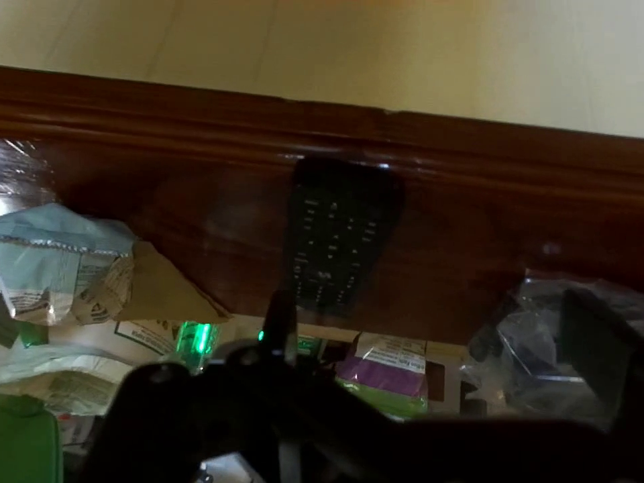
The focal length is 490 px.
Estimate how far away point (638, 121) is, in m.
0.372
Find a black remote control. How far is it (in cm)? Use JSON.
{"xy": [346, 202], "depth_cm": 24.4}
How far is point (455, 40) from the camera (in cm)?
40.9
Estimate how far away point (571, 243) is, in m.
0.275
